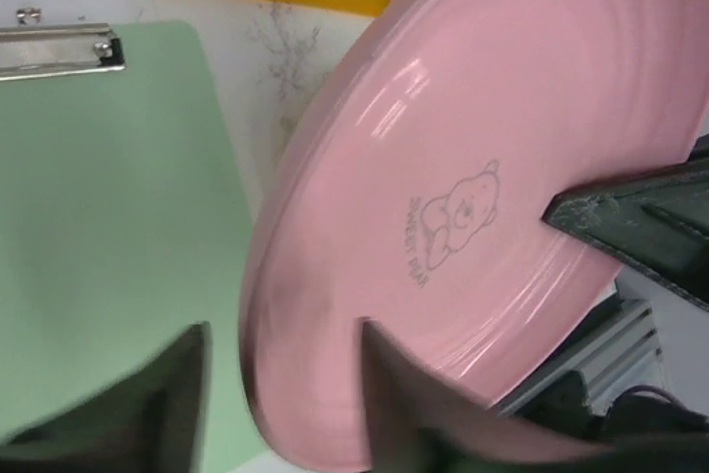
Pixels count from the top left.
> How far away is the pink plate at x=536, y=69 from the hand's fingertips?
~11.5 cm
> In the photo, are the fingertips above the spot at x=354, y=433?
yes
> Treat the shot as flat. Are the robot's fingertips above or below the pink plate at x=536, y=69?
below
